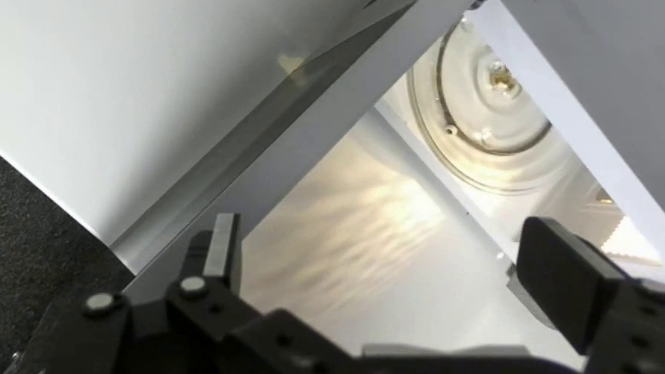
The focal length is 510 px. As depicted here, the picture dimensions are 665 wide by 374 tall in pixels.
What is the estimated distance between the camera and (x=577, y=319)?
140 millimetres

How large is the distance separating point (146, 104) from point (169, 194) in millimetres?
95

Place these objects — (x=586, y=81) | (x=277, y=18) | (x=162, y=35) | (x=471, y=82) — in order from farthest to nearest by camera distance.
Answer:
(x=471, y=82) → (x=277, y=18) → (x=162, y=35) → (x=586, y=81)

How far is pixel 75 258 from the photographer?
1.297 meters

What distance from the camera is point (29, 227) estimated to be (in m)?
1.254

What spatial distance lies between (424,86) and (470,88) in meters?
0.061

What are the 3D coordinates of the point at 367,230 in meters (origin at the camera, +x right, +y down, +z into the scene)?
(0.039, 0.049, 0.593)

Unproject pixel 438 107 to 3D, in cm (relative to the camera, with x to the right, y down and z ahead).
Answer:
(11.4, -8.8, 57.6)

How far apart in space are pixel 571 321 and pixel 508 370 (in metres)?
0.066

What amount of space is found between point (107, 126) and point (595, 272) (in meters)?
0.454

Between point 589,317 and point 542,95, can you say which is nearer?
point 589,317

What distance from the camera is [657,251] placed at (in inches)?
17.70

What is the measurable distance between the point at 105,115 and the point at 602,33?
0.423 metres

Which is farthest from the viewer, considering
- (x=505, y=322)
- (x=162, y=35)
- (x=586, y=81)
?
(x=505, y=322)

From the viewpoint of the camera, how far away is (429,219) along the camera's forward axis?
0.625 meters

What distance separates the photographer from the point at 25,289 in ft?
4.088

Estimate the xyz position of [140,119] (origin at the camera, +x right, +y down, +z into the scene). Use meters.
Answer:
(-0.192, -0.067, 0.490)

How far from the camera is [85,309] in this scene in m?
0.102

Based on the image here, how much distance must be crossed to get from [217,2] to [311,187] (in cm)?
22.1

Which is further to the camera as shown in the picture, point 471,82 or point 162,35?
point 471,82

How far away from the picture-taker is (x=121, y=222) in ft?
1.594

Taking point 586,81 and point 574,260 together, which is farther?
point 586,81

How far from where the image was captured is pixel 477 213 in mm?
616
